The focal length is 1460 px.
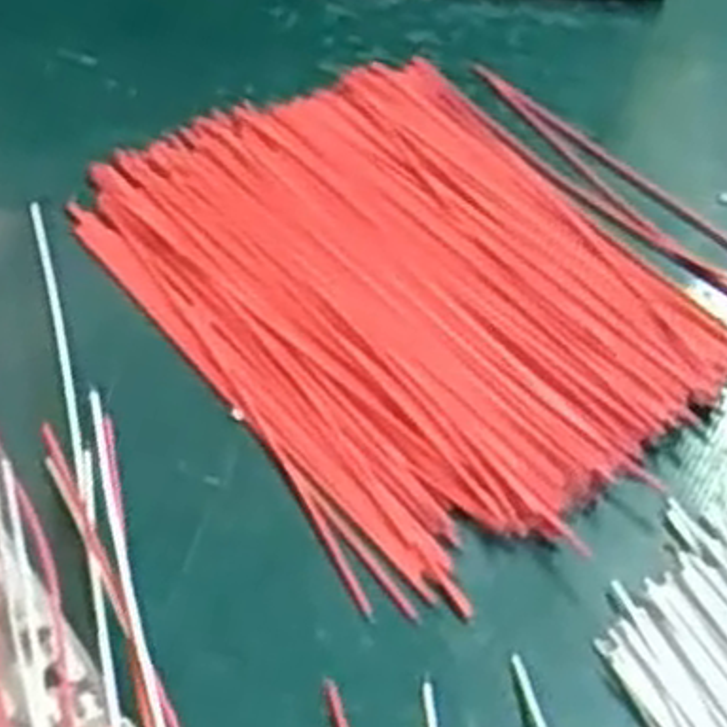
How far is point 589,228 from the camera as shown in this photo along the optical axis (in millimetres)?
389

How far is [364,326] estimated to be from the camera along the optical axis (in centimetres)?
36.5

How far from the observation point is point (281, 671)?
0.306 meters

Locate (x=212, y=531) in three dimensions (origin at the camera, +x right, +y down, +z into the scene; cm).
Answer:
(-3.3, 3.7, 32.8)

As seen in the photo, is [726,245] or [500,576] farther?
[726,245]

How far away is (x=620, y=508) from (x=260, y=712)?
0.321 ft

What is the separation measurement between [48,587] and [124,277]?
0.096m

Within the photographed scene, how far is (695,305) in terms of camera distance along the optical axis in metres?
0.374

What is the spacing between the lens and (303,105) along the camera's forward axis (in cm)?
41.3

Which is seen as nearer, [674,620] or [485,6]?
[674,620]

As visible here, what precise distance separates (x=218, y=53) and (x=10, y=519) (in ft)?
0.594

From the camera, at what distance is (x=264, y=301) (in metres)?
0.370

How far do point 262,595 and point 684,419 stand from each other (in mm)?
110

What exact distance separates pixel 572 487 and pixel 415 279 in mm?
72

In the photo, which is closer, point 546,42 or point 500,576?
point 500,576

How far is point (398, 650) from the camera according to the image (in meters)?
0.311

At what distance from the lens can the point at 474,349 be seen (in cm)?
36.0

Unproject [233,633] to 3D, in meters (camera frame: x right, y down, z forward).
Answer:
(-0.027, 0.057, 0.312)

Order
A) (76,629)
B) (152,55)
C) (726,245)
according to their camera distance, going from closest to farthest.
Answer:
(76,629) < (726,245) < (152,55)

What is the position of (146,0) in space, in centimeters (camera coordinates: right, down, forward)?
(-6.8, -11.4, 45.9)

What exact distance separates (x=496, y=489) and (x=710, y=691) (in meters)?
0.065

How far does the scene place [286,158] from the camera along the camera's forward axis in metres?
0.396

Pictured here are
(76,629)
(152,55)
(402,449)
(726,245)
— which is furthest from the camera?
(152,55)
